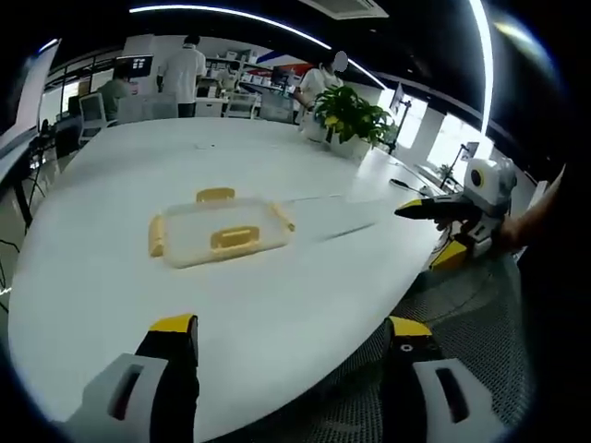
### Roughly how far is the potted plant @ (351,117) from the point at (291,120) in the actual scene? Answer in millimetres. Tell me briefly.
Around 2104 millimetres.

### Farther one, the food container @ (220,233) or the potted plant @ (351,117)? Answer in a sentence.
The potted plant is the farther one.

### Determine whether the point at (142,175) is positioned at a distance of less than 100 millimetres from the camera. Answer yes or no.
no

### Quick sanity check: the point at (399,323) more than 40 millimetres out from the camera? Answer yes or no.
yes

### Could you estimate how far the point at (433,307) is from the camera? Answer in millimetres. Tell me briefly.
About 226 millimetres from the camera.

